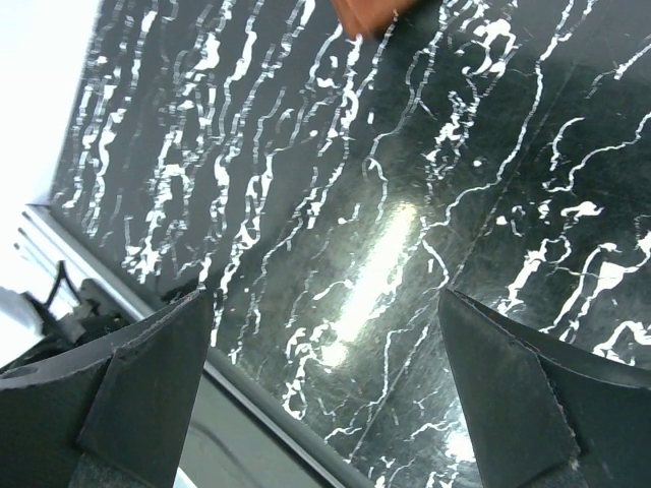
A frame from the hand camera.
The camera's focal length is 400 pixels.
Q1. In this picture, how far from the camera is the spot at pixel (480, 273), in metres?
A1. 0.31 metres.

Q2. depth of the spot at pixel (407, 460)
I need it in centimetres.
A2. Close to 34 centimetres.

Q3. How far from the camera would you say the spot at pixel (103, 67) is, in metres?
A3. Estimated at 0.54 metres.

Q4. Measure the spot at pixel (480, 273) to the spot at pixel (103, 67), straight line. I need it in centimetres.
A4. 56 centimetres

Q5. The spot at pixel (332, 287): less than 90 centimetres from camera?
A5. yes

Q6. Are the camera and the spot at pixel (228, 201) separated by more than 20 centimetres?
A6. yes

